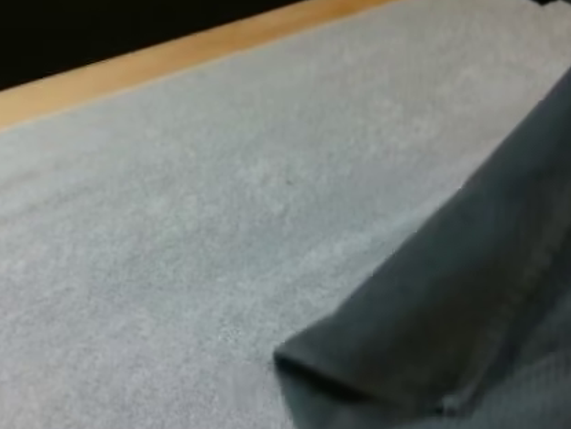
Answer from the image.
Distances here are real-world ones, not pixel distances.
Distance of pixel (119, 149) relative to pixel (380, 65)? Roughly 8.6 in.
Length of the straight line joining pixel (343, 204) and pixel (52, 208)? roughly 7.0 in
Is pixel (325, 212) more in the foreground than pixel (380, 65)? Yes.
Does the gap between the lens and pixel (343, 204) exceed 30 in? No.
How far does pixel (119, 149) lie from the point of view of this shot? It's 22.2 in away.
